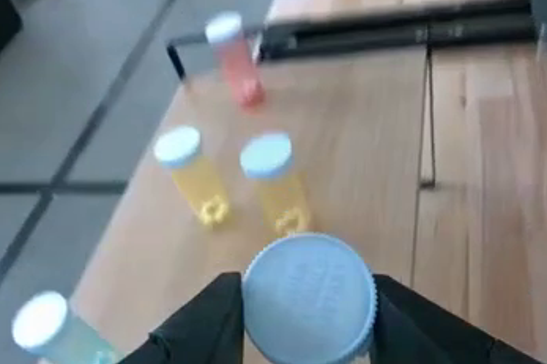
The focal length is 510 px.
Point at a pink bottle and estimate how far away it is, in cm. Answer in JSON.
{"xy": [226, 38], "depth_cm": 34.2}
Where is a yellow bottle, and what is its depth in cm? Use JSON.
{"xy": [180, 158], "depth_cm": 27.0}
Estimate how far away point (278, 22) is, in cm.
70.6
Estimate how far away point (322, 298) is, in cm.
9.7
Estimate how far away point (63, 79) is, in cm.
259.1
